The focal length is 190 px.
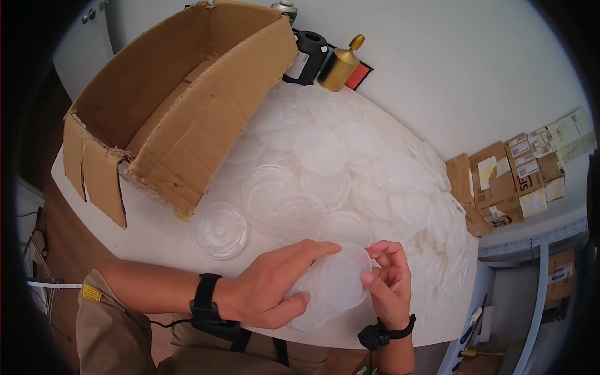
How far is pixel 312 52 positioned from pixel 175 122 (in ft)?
1.061

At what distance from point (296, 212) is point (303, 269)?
0.105 m

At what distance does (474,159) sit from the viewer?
0.468 meters

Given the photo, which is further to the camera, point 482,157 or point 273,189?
point 482,157

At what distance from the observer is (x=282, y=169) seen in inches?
11.32

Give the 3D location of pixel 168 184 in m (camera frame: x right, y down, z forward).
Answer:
(-0.124, -0.012, 0.135)

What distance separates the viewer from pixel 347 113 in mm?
382

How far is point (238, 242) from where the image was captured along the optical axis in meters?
0.266

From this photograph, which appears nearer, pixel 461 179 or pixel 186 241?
pixel 186 241

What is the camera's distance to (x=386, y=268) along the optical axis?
0.260 m

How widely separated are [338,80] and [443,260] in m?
0.519

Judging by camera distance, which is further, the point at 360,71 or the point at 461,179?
the point at 461,179

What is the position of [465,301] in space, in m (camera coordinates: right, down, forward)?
(0.564, 0.377, 0.445)

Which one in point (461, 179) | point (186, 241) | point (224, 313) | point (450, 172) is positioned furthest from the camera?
point (450, 172)

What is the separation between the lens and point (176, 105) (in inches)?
4.70

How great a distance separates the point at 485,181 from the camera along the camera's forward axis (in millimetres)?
398

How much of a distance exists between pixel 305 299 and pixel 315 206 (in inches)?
5.22

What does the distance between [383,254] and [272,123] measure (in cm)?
26.0

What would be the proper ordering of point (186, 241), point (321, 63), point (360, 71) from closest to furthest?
point (186, 241)
point (321, 63)
point (360, 71)

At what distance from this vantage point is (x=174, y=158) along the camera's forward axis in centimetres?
13.4

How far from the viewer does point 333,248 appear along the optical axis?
209mm

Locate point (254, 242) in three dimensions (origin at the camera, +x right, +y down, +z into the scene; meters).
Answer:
(-0.082, 0.068, 0.276)

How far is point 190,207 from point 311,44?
37.1 cm
